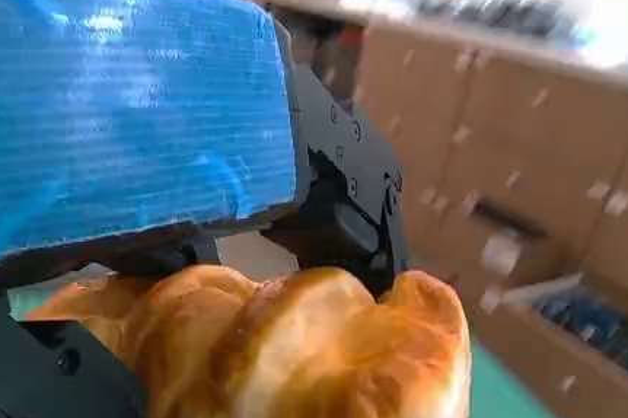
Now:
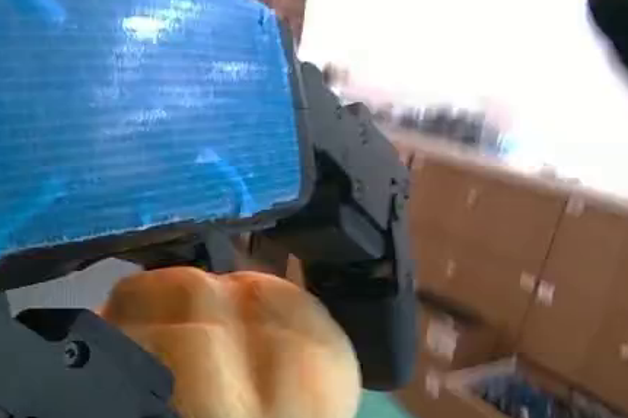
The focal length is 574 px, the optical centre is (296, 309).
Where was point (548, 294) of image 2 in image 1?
[620, 205]
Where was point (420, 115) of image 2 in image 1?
[485, 5]
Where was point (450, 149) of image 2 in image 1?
[518, 43]
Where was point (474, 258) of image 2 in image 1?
[540, 166]
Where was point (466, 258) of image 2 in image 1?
[532, 166]
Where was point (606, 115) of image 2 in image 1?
out of view
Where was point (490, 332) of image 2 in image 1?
[554, 245]
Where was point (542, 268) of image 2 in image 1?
[617, 176]
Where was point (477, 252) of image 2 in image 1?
[544, 160]
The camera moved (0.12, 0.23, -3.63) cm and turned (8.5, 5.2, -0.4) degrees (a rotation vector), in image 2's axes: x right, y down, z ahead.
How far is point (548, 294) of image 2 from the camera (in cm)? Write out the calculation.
Same point in image 1: (620, 205)
Lens distortion: small
Without the rotation = (620, 205) rotated by (-8.5, -5.2, 0.4) degrees = (551, 296)
Disparity in x = 551 - 548 = 3 px, too small to triangulate
Depth by eye ≈ 173.2 cm
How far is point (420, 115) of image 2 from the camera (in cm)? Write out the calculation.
Same point in image 1: (485, 5)
Lens distortion: small
Without the rotation = (485, 5) rotated by (-8.5, -5.2, 0.4) degrees = (421, 114)
Disparity in x = 421 - 420 = 1 px, too small to triangulate
Depth by eye ≈ 243.0 cm
